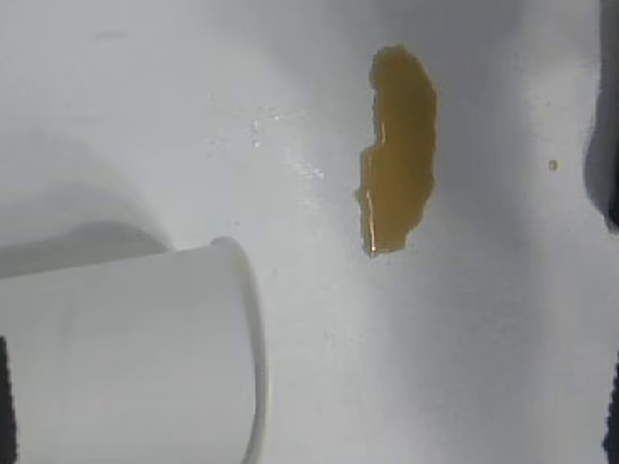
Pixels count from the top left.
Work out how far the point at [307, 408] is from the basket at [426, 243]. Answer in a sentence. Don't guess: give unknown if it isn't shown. unknown
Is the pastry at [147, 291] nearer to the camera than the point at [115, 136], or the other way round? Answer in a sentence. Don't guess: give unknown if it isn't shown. unknown
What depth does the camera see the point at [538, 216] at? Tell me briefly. About 35.3 cm.
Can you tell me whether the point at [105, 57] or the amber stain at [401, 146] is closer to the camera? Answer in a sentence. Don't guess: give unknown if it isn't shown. That would be the point at [105, 57].
